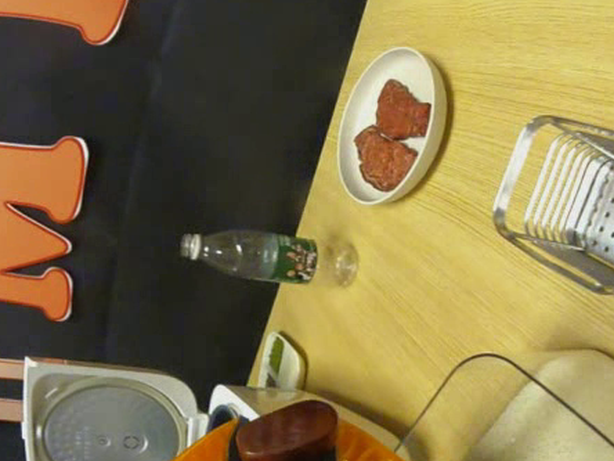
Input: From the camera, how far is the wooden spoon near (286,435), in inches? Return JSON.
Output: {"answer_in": 4}
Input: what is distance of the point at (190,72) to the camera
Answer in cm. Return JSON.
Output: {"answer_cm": 62}
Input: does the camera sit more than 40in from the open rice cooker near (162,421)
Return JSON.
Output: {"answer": false}
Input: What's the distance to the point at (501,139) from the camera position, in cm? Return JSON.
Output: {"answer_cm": 36}
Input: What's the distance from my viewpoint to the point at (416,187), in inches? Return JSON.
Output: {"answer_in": 19}
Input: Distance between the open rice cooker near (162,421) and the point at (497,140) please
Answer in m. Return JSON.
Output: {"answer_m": 0.54}
